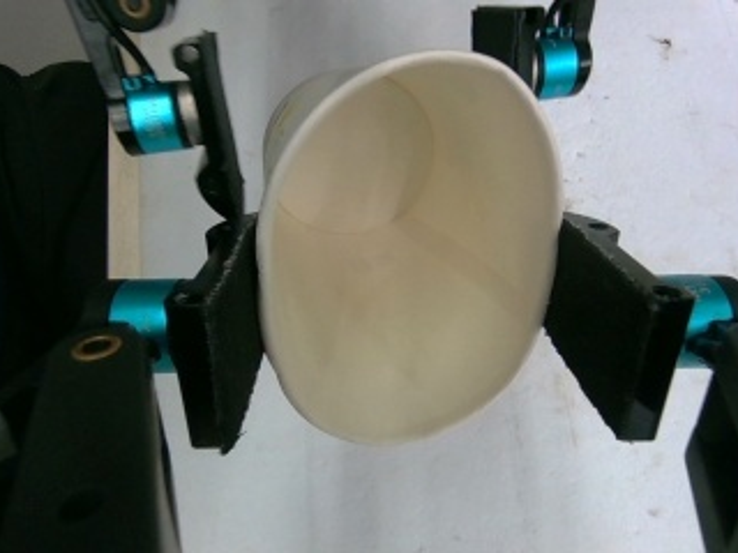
In this image, the point at (580, 178) is behind the point at (667, 286) by roughly 15.5 centimetres.
Depth-wise, of the point at (234, 42) and the point at (460, 459), the nearer is the point at (460, 459).
The depth of the point at (282, 49) is 22.8 centimetres.
Of the point at (35, 277) and the point at (529, 385), the camera is closer to the point at (529, 385).
